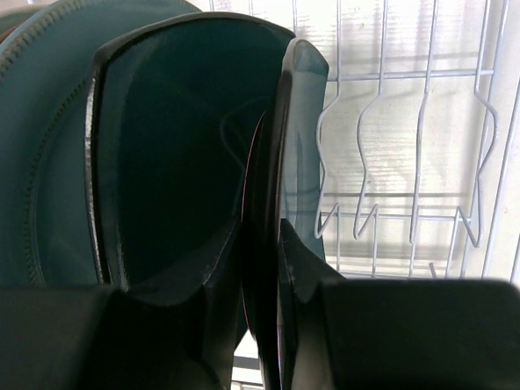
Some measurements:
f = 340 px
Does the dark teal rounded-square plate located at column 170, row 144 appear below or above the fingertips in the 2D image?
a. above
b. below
a.
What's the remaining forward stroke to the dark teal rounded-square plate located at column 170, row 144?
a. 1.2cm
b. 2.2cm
b.
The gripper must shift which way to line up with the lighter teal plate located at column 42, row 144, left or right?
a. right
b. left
b.
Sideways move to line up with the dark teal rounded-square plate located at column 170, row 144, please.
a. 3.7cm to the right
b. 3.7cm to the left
b.
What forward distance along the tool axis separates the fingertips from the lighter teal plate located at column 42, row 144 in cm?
0.7cm
